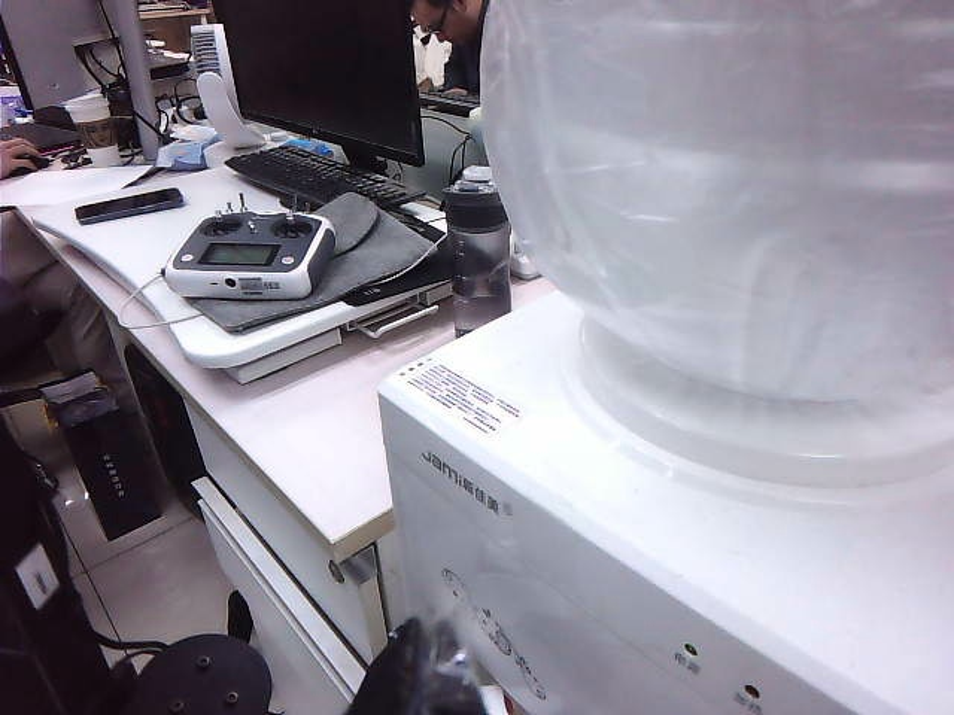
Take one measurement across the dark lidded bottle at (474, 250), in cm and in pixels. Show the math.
Actual size: about 6.4 cm
Endpoints: (452, 252), (509, 248)
Size in the image = sqrt((509 - 452)^2 + (252 - 248)^2) = 57 px
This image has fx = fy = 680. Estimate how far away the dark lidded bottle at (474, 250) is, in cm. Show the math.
Distance from the camera = focal length * actual size / size in the image = 680 * 6.4 / 57 = 76.4 cm
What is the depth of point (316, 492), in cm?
60.1
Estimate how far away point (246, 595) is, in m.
0.94
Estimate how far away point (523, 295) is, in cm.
91.8
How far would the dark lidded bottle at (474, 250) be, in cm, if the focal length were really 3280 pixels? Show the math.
Distance from the camera = focal length * actual size / size in the image = 3280 * 6.4 / 57 = 368.3 cm
